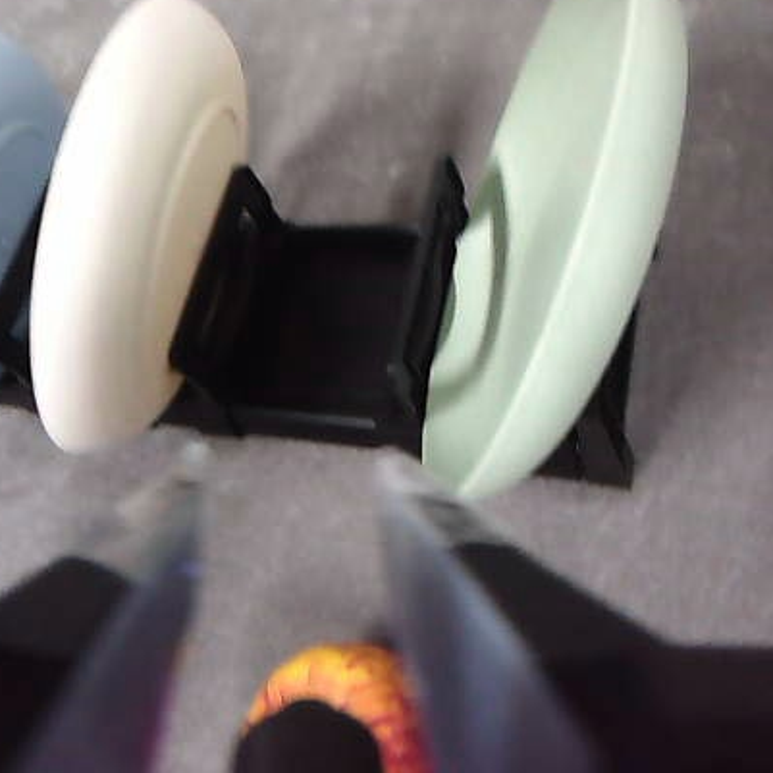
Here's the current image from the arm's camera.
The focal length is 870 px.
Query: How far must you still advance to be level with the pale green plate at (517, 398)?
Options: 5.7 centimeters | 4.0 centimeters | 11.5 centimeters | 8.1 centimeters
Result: 8.1 centimeters
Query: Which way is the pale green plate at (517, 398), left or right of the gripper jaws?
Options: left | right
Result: right
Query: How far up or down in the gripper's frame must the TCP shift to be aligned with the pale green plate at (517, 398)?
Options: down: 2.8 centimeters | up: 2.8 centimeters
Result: down: 2.8 centimeters
